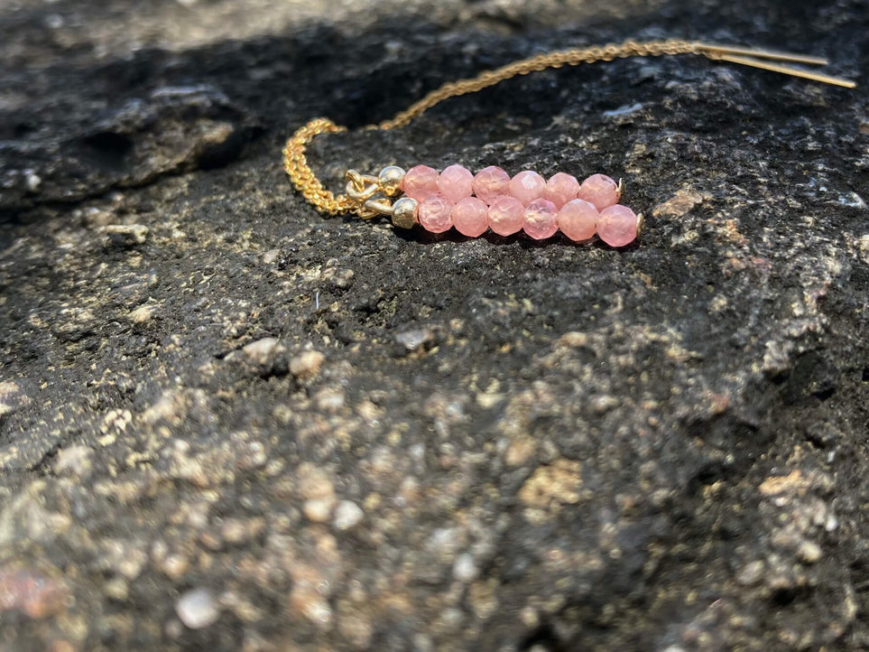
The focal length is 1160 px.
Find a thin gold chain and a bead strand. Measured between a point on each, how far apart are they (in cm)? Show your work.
Thin gold chain: pixel (529, 67), depth ≈ 12.3 cm
Bead strand: pixel (520, 205), depth ≈ 10.9 cm
Gap across the image ≈ 1.4 cm
Depth gap = 12.3 - 10.9 = 1.4 cm
Total distance = √(gap across the image² + depth gap²) = √(1.4² + 1.4²) = 2.0 cm
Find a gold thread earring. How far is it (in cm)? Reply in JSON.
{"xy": [522, 188], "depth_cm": 11.0}
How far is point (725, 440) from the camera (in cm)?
9.2
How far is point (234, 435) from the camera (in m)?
0.094
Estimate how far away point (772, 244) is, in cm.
10.2
